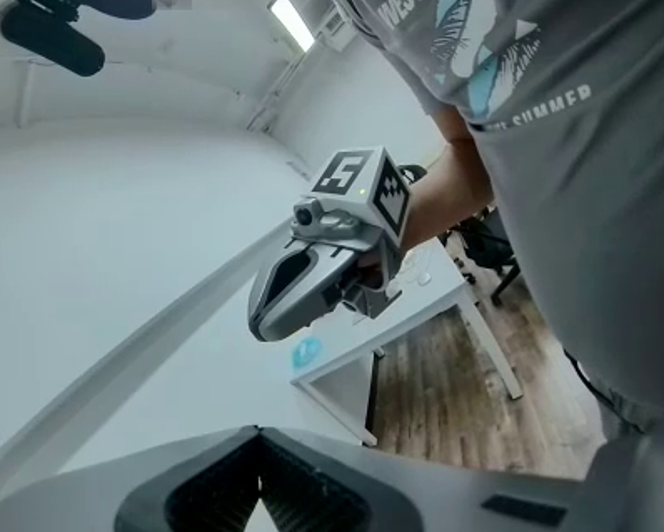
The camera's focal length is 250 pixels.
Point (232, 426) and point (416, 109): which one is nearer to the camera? Point (232, 426), I think.
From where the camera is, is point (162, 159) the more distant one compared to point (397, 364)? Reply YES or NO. NO.
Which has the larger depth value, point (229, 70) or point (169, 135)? I'd go with point (229, 70).
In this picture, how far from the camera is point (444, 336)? Somewhere near 1.76 meters.
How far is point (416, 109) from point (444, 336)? Just about 2.80 meters.
